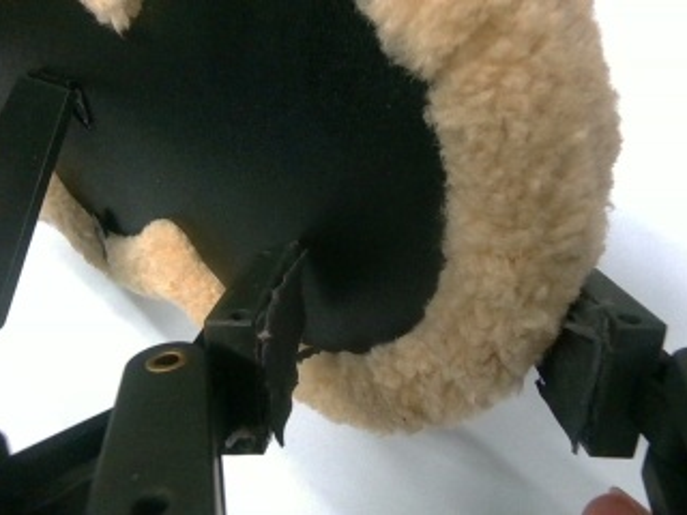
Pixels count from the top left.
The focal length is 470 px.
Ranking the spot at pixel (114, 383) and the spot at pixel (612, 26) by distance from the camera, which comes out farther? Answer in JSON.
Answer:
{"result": "spot at pixel (612, 26)"}
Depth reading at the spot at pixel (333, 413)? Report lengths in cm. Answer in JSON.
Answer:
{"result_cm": 12.6}
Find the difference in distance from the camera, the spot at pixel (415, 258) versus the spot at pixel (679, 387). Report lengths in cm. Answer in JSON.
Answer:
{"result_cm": 2.1}
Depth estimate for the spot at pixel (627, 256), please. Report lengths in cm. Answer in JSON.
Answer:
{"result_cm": 16.9}
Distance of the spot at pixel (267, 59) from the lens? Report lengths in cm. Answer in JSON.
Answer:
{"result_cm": 8.1}
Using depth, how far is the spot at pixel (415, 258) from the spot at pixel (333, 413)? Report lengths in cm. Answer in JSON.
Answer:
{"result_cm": 6.1}
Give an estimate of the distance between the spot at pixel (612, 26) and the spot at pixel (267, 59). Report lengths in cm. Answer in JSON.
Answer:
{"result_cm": 21.7}
